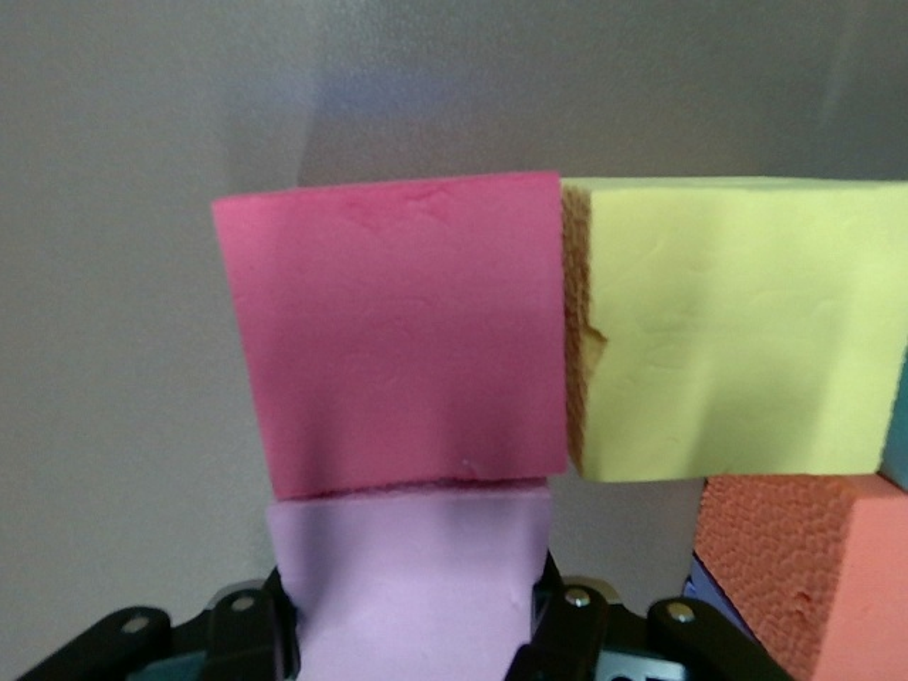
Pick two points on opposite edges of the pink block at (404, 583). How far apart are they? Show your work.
Physical span ≈ 5.5 cm
Opposite edges: (283, 583), (535, 583)
Span in pixels = 535 - 283 = 252 px
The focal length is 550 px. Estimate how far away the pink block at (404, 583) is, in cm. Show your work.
Distance = focal length × physical span / span in pixels = 550 × 5.5 / 252 = 12.0 cm
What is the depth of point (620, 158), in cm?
14.8
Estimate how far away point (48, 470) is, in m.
0.17
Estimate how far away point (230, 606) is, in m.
0.11
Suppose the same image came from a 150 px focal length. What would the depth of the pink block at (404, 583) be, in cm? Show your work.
Distance = focal length × physical span / span in pixels = 150 × 5.5 / 252 = 3.3 cm
